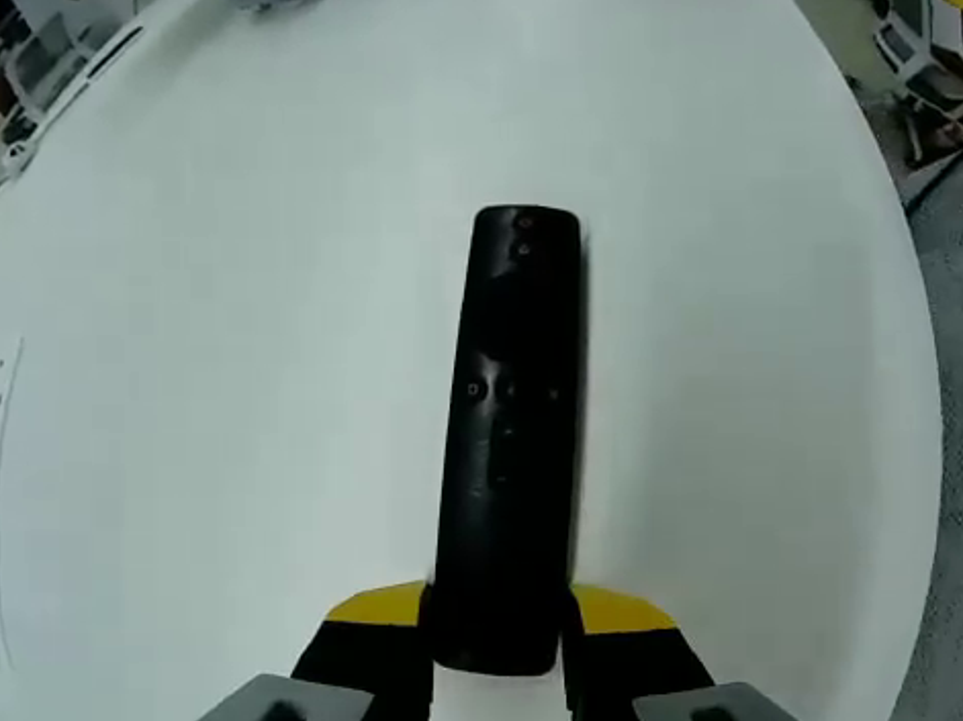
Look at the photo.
### Tell which is farther away: the white table at (240, 252) or the long black remote control at (514, 427).
The white table

### Would you say the long black remote control at (514, 427) is wider than 3 in?
No

